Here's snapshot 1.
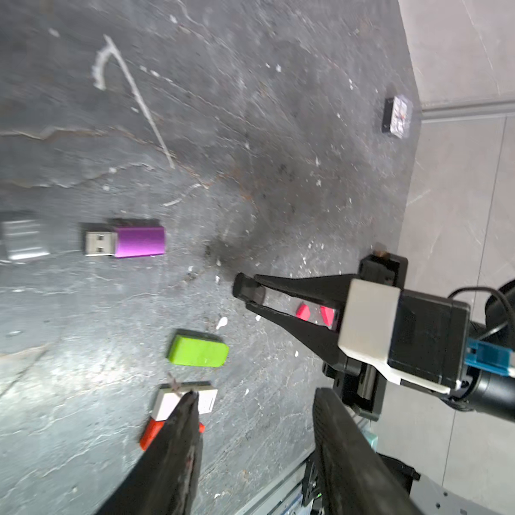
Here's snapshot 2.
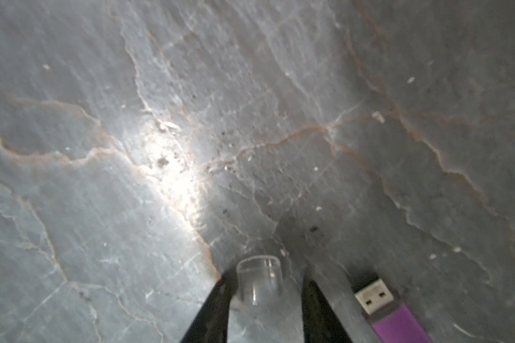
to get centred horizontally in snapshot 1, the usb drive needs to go right.
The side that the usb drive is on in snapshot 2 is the right.
